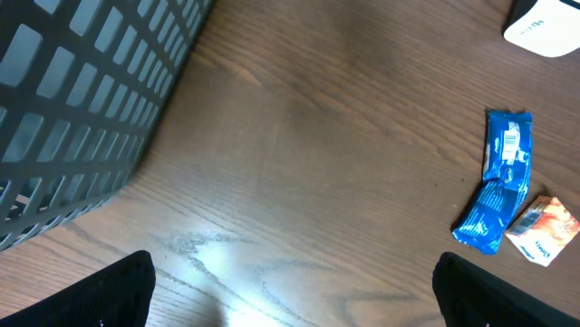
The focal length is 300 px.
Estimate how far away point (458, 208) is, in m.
0.388
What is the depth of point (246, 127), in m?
0.363
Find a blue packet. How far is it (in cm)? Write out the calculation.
Position in the image: (502, 194)
Opposite edges: (479, 249), (519, 113)
Apparent size = sqrt((519 - 479)**2 + (249 - 113)**2) = 142 px
Real size ~ 18.8 cm
Distance = focal length * real size / apparent size = 300 * 18.8 / 142 = 39.7 cm
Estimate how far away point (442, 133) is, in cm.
38.8
